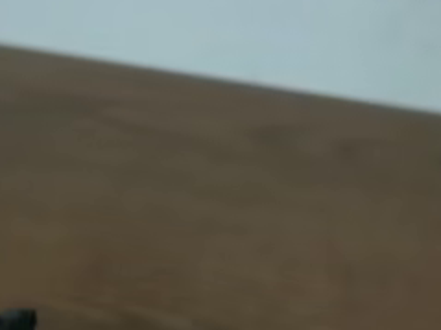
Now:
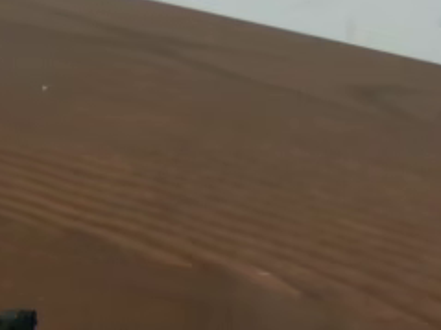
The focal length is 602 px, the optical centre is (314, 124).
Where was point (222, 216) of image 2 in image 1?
[143, 271]
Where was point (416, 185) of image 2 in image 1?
[306, 221]
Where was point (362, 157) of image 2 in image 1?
[261, 200]
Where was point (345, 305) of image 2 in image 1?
out of view
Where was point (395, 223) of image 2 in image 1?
[288, 260]
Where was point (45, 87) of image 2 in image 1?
out of view
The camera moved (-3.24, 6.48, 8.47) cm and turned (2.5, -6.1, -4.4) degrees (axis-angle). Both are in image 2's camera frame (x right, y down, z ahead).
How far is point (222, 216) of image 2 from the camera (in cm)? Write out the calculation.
Match in image 1: (143, 271)
Lens distortion: small
Without the rotation = (143, 271) rotated by (-2.5, 6.1, 4.4) degrees = (197, 284)
Disparity in y = 284 - 216 = 68 px
Pixels from centre = 284 - 124 = 160 px
Depth = (focal length * move down - pixels from centre * move ahead) / disparity = (602 * 6.48 - 160 * 8.47) / 68 = (3900.96 - 1355.2) / 68 = 2545.76 / 68 = 37.4 cm
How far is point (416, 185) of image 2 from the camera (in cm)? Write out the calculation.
Match in image 1: (306, 221)
Lens distortion: small
Without the rotation = (306, 221) rotated by (-2.5, 6.1, 4.4) degrees = (362, 250)
Disparity in y = 250 - 185 = 65 px
Pixels from centre = 250 - 124 = 126 px
Depth = (focal length * move down - pixels from centre * move ahead) / disparity = (602 * 6.48 - 126 * 8.47) / 65 = (3900.96 - 1067.22) / 65 = 2833.74 / 65 = 43.6 cm
